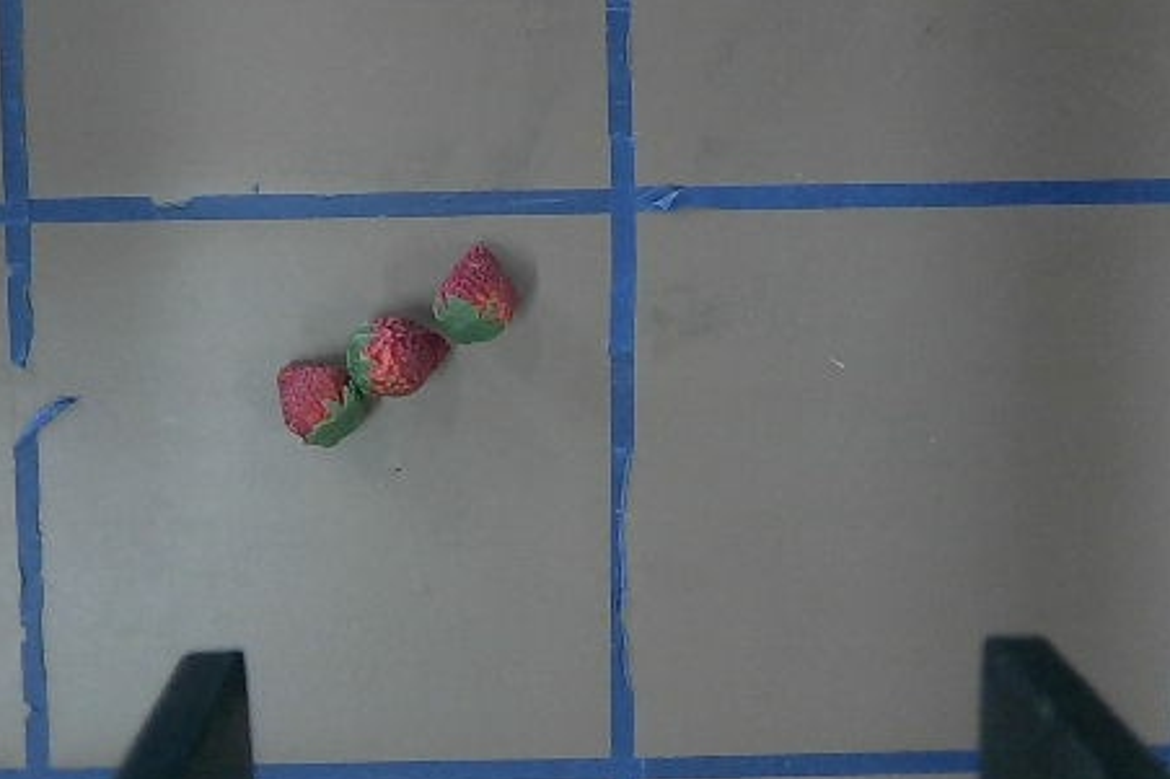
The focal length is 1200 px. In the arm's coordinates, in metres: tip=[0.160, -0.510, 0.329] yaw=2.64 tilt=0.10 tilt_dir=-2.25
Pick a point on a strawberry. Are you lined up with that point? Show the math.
Strawberry: at (474, 301)
Going straight down, the gripper lands at: (542, 377)
Offset right in the image ≈ -0.026 m
Offset up in the image ≈ 0.033 m
Image right, in the arm's axes = (cos(yaw), sin(yaw)) = (cos(2.64), sin(2.64)) = (-0.877, 0.481)
Image up, in the arm's axes = (-sin(yaw), cos(yaw)) = (-0.481, -0.877)
Move = offset right × image right + offset up × image up = -0.026 × (-0.877, 0.481) + 0.033 × (-0.481, -0.877) = (0.007, -0.041) m
New position = tip + move = (0.160, -0.510) + (0.007, -0.041) = (0.167, -0.551) m
Length of the move = √(0.007² + (-0.041)²) = 0.042 m
Lined up (within 0.02 m)? 0.042 ≥ 0.02, so no
